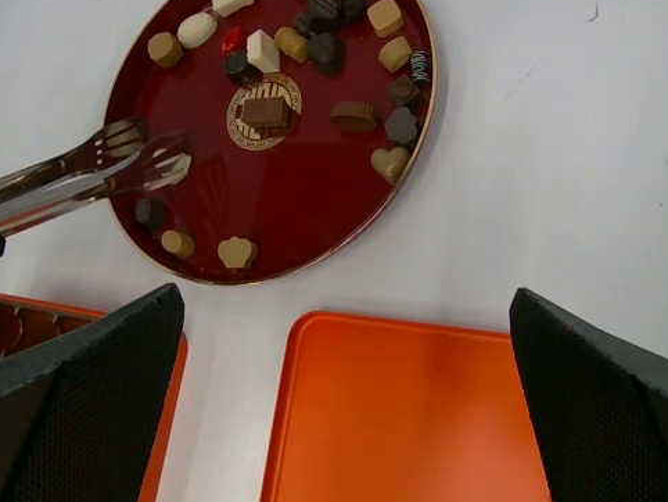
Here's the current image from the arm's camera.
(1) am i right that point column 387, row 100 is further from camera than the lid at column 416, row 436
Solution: yep
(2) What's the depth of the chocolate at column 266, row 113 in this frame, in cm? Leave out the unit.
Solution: 43.0
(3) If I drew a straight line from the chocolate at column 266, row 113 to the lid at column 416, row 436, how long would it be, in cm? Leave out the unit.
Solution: 26.4
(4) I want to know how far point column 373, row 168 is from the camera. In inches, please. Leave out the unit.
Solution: 15.6
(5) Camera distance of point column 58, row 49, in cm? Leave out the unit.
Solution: 57.7
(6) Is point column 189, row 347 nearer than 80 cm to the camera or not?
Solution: yep
